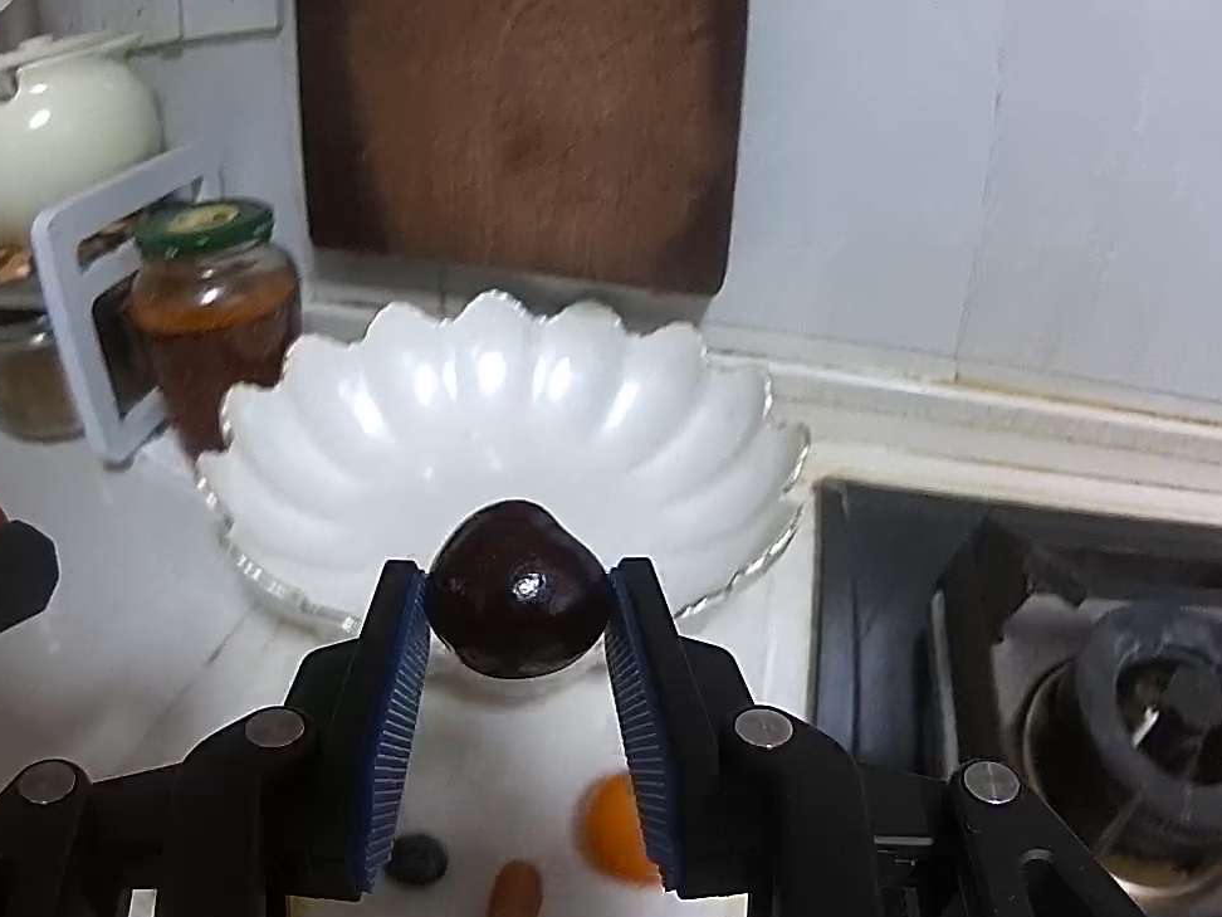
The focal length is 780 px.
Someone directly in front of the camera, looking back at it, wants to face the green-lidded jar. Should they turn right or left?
right
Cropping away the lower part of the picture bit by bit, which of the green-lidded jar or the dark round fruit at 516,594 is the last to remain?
the green-lidded jar
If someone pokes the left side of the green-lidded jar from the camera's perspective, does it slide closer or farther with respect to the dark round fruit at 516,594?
closer
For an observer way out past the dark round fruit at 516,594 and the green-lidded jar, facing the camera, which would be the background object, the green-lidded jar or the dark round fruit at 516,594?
the dark round fruit
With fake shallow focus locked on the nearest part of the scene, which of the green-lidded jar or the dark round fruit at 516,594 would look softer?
the green-lidded jar
